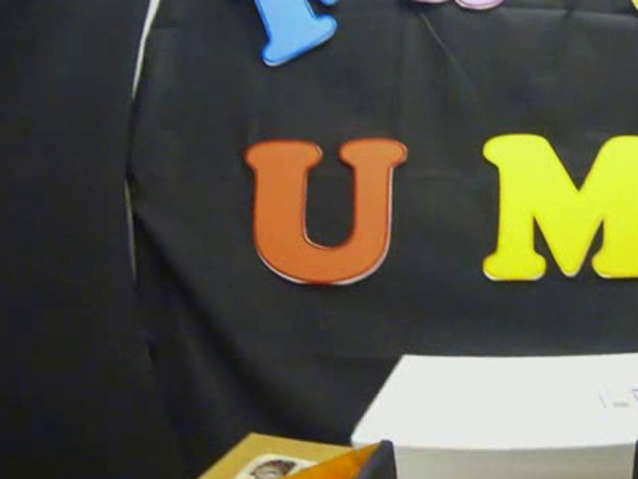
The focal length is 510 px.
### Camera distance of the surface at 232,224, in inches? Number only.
38.3

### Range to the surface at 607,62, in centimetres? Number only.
76.6

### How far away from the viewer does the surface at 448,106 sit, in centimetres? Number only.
87.2

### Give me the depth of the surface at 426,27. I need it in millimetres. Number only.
878

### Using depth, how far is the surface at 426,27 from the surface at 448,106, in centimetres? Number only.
19.0

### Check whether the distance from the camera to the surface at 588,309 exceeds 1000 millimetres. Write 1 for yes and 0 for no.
0

